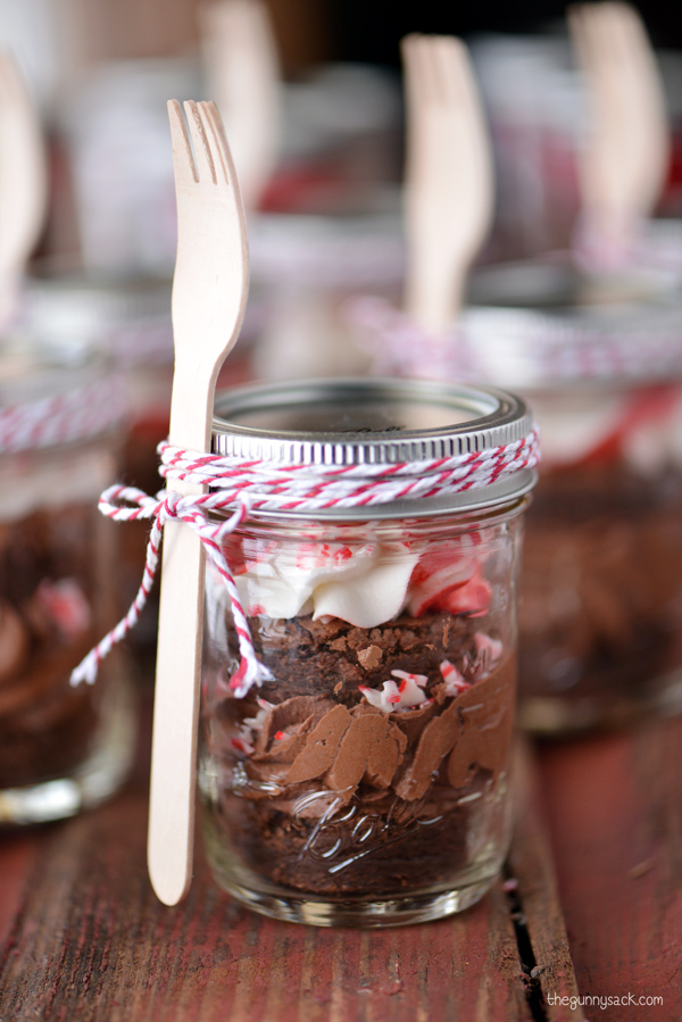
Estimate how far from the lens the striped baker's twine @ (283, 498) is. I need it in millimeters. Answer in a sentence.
The striped baker's twine @ (283, 498) sits 352 millimeters from the camera.
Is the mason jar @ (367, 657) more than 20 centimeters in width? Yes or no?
No
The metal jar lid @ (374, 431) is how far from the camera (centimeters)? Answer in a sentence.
From the viewpoint of this photo, the metal jar lid @ (374, 431) is 36.8 centimeters away.
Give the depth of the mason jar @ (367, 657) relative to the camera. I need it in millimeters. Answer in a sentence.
The range from the camera to the mason jar @ (367, 657) is 356 millimeters.
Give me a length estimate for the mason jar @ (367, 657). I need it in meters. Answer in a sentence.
The longest side of the mason jar @ (367, 657) is approximately 0.114 meters.
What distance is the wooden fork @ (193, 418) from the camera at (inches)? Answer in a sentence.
The depth of the wooden fork @ (193, 418) is 14.1 inches.
